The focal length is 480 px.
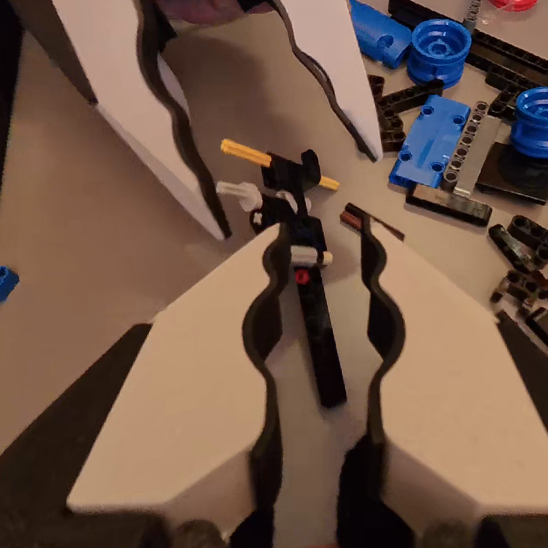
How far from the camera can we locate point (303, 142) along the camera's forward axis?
0.248 meters

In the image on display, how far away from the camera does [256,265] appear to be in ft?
0.364

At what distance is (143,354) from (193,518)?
0.032 metres

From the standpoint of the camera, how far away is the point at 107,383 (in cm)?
8.3

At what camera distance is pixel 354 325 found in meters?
0.200

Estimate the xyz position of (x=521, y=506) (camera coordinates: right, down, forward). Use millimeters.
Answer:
(33, 30, 60)

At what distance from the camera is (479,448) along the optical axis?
2.64 inches

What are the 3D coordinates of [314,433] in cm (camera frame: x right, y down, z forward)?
(1.7, 6.1, 18.4)

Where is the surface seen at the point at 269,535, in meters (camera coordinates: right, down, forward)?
(0.000, 0.091, 0.169)

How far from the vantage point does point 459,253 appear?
0.209 metres

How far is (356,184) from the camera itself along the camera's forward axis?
23.2 cm

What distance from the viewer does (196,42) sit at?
0.290 meters

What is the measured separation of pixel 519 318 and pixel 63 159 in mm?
232

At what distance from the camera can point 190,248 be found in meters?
0.227
